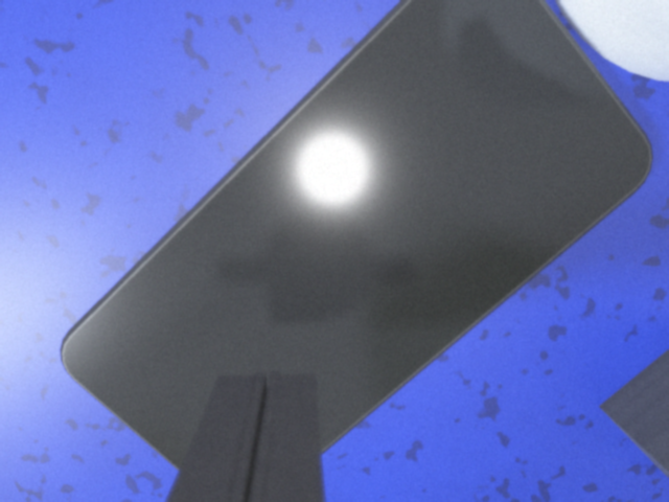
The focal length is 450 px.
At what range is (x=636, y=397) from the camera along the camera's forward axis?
0.123 m

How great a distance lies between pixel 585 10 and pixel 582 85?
0.016 metres

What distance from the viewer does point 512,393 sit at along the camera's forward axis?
12.9 cm

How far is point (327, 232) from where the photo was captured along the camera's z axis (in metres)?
0.111

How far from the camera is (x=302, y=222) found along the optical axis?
110 millimetres

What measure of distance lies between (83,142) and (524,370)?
0.440 feet

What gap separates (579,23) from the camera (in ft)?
0.347

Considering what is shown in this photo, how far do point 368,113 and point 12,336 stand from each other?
0.114 m

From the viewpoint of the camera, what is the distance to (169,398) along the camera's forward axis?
0.393 ft

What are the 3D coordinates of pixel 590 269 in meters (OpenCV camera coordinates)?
(0.070, 0.005, 0.122)

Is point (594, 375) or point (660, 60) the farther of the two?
point (594, 375)

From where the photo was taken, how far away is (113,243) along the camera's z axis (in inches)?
4.70

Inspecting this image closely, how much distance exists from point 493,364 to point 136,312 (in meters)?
0.098

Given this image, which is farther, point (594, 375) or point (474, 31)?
point (594, 375)

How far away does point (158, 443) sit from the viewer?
0.122 metres

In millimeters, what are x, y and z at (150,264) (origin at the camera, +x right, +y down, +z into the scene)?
(-46, 3, 112)
